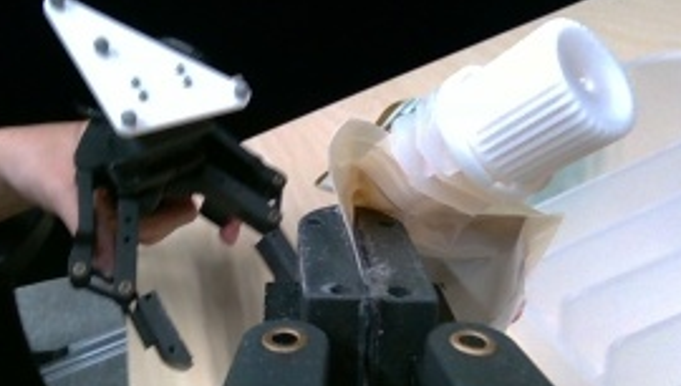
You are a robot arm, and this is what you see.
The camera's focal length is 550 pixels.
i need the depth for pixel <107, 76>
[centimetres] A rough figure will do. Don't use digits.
Twenty-two centimetres.
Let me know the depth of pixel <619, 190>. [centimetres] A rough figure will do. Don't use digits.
Twenty-seven centimetres.
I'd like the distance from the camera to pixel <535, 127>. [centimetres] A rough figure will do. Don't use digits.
Eight centimetres.
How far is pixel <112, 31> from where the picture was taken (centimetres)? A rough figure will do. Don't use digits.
Twenty-three centimetres.
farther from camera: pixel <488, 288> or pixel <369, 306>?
Pixel <488, 288>.
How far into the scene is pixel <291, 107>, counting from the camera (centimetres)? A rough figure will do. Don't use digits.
One hundred fifteen centimetres.
